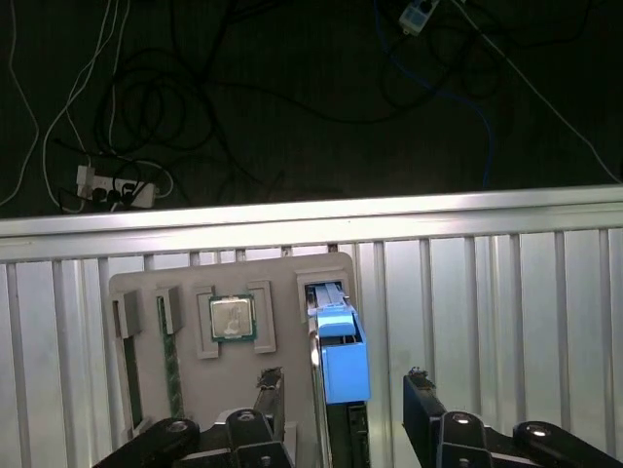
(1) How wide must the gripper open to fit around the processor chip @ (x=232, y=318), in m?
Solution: About 0.036 m across.
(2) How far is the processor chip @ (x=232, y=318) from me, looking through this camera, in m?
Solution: It's about 0.311 m away.
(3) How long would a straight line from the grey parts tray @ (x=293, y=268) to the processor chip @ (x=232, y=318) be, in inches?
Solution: That's roughly 2.5 in.
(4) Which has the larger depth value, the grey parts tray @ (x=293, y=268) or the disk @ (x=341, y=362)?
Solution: The grey parts tray is deeper.
